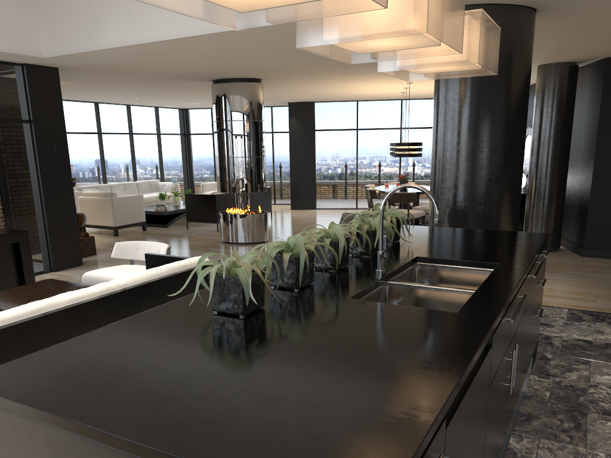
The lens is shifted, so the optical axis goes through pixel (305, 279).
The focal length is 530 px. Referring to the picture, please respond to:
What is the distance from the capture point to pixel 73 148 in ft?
39.5

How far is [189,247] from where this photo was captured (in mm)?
8995

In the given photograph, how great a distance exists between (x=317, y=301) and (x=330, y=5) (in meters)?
1.02

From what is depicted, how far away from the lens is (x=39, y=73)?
688cm

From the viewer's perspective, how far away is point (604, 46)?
6.24 meters

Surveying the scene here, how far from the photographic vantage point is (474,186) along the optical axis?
4.59 m

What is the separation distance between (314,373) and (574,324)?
3574 mm

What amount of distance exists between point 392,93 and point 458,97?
7594mm

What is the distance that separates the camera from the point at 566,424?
9.01ft

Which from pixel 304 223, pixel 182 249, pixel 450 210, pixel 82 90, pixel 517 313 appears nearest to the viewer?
pixel 517 313

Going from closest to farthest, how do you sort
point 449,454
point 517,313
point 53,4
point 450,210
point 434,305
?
point 449,454
point 517,313
point 434,305
point 450,210
point 53,4

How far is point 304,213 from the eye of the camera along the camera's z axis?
13.3 meters

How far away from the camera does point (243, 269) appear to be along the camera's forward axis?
1.80 m

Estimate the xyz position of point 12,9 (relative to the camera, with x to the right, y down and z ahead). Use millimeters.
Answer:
(-3309, -3044, 5944)

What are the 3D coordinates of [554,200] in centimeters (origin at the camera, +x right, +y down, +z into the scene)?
(374, -118, 791)

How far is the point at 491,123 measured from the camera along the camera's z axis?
4.47 meters

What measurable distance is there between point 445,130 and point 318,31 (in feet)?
9.01

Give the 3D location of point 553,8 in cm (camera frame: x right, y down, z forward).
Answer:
(208, -227, 442)

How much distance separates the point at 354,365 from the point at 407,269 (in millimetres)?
1344

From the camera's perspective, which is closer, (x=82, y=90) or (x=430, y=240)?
(x=430, y=240)

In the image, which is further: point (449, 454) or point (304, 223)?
point (304, 223)

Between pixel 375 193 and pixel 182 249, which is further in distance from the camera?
pixel 375 193

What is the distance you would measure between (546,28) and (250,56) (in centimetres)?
334
